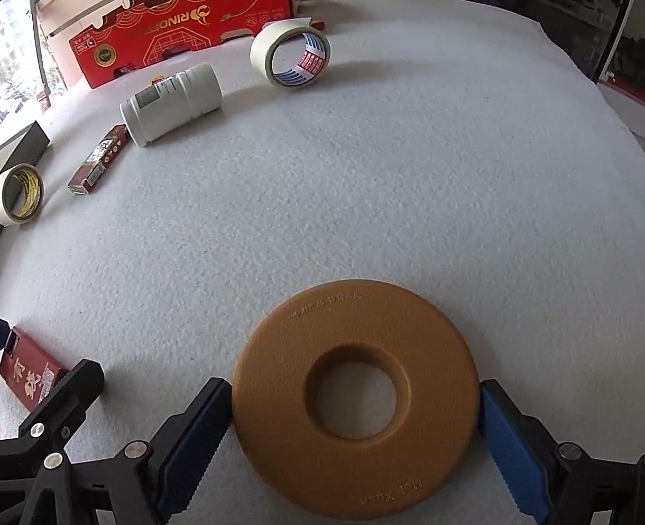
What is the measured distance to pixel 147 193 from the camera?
18.0 centimetres

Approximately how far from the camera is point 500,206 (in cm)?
15.3

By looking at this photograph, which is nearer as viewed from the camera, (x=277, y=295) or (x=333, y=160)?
(x=277, y=295)

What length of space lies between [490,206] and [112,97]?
1.279 feet

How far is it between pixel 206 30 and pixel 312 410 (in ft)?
1.30

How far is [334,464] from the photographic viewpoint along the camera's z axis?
0.285 feet

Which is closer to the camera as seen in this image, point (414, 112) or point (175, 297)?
point (175, 297)

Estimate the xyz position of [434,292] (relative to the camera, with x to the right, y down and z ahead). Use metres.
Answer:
(0.047, 0.012, 0.131)

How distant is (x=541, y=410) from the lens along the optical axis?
0.10 meters

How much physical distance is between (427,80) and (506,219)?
14.8 cm

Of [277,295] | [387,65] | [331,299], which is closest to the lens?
[331,299]

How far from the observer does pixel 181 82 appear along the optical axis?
185 mm

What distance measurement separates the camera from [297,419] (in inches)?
3.74

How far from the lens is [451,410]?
91 mm

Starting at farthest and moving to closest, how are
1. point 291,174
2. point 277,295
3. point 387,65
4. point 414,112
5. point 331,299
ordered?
point 387,65, point 414,112, point 291,174, point 277,295, point 331,299

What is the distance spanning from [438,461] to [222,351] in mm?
91

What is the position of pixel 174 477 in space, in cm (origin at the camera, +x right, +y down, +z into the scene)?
(-4.0, 5.3, 6.4)

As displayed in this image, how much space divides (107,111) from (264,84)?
0.605ft

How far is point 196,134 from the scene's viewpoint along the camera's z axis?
206mm

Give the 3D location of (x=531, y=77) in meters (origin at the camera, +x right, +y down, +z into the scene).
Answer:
(0.202, -0.195, 0.240)

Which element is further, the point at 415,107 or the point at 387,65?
the point at 387,65

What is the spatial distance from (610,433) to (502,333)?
0.08 meters

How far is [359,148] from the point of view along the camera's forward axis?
18.0cm
